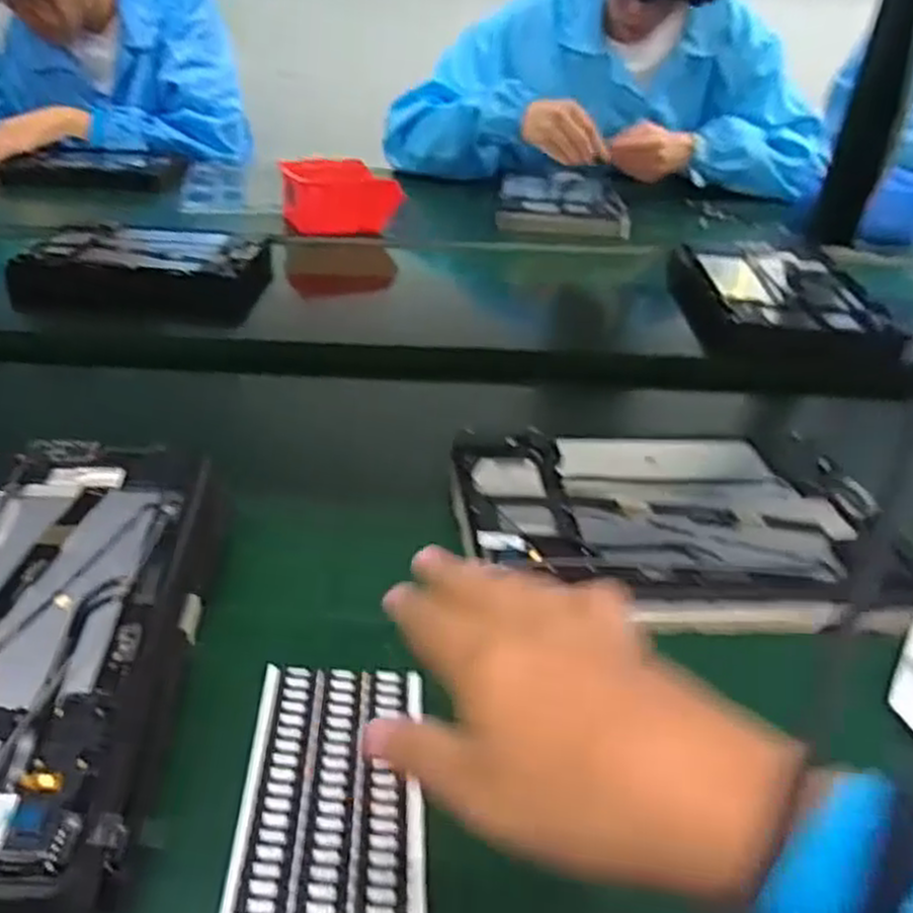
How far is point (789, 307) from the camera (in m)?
0.752
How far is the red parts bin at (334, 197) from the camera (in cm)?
96.0
